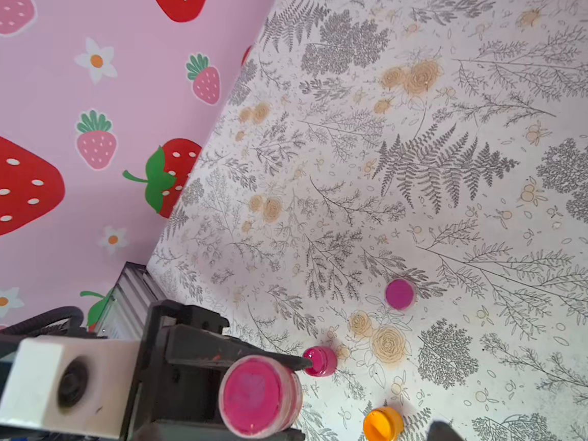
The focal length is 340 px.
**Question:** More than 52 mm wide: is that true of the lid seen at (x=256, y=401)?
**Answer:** nope

